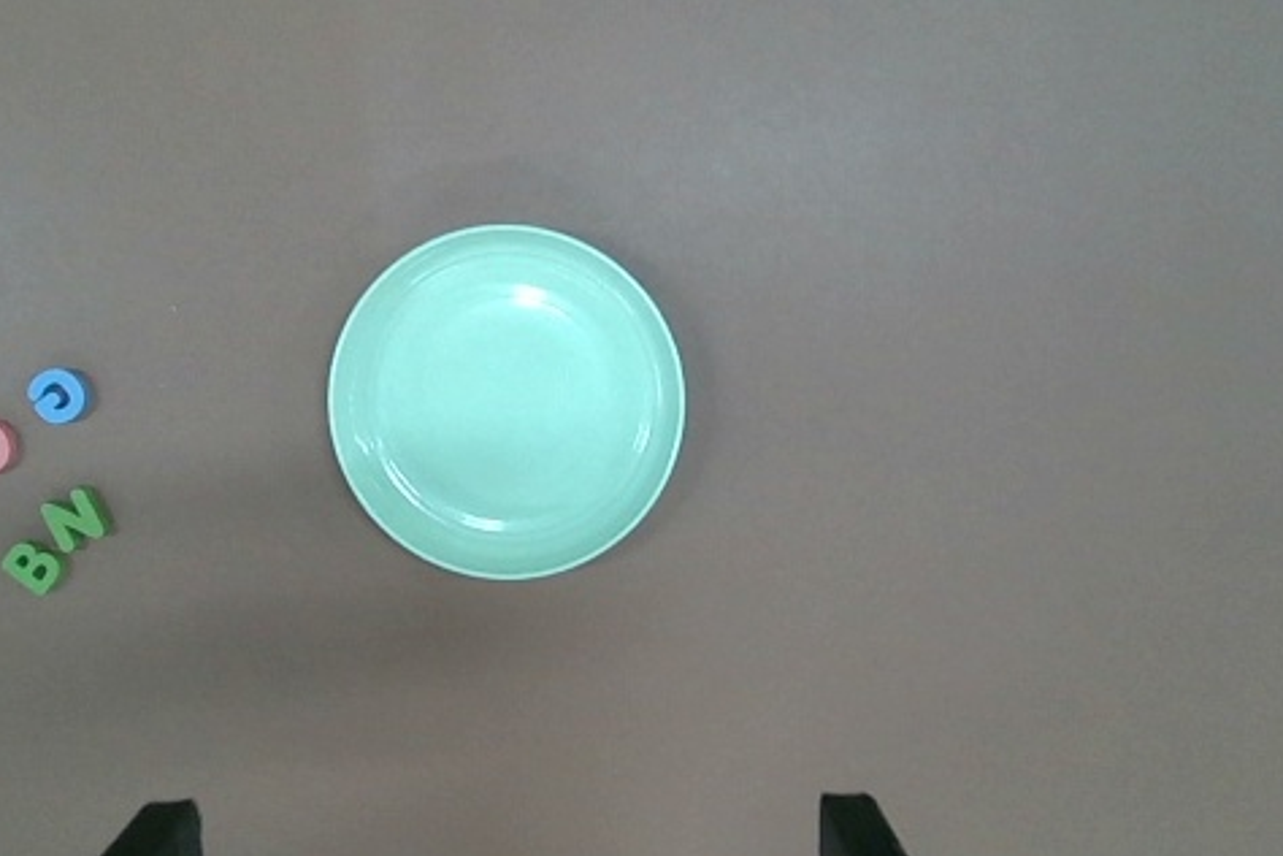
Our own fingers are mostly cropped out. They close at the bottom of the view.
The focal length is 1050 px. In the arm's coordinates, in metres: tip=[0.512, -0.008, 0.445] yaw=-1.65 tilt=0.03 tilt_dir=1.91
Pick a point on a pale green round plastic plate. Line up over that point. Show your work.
Pale green round plastic plate: pixel (504, 388)
Spot straight below the gripper: (572, 440)
Error right in the image ≈ -0.039 m
Error up in the image ≈ 0.031 m
Image right, in the arm's axes = (cos(yaw), sin(yaw)) = (cos(-1.65), sin(-1.65)) = (-0.079, -0.997)
Image up, in the arm's axes = (-sin(yaw), cos(yaw)) = (0.997, -0.079)
Move = error right × image right + error up × image up = -0.039 × (-0.079, -0.997) + 0.031 × (0.997, -0.079) = (0.034, 0.036) m
Goal = tip + move = (0.512, -0.008) + (0.034, 0.036) = (0.546, 0.028) m
Distance to move = √(0.034² + 0.036²) = 0.050 m
Lined up to begin with (within 0.02 m)? 0.050 ≥ 0.02, so no
